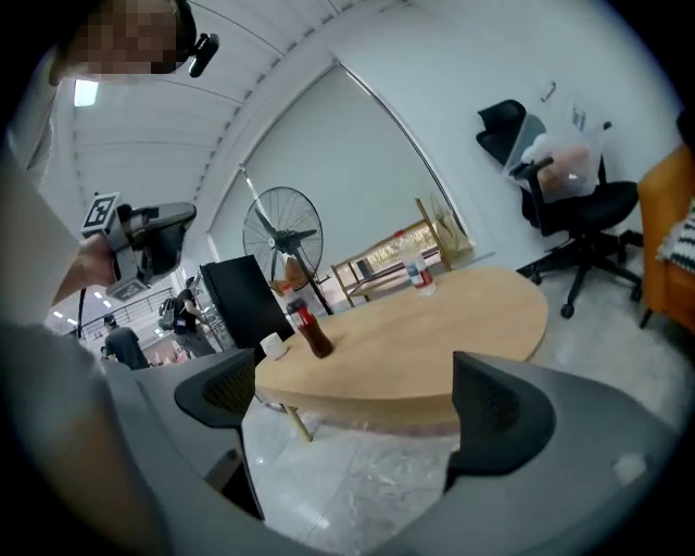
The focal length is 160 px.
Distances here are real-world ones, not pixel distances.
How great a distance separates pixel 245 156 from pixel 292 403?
8.566 feet

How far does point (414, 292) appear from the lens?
586 millimetres

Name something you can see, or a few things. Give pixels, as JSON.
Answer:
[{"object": "office chair", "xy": [602, 209]}]

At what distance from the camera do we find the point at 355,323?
604 mm

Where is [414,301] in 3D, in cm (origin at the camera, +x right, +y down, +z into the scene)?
(21.1, 8.7, 51.7)

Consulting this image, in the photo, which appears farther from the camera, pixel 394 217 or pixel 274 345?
pixel 394 217

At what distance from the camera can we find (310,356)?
1.676 feet

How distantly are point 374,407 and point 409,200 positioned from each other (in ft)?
4.357

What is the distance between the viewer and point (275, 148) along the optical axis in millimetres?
1515

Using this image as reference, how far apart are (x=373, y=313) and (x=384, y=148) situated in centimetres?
129.6

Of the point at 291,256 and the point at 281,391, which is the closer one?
the point at 281,391

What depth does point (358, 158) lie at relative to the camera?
48.45 inches

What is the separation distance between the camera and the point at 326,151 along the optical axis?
1.317 metres

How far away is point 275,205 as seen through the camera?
109.6cm

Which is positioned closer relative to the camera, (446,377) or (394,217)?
(446,377)

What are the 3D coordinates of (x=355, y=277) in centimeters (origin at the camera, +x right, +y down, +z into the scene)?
(5.6, 2.5, 164.1)

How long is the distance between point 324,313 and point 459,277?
4.116 ft

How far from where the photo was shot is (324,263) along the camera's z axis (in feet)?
5.582
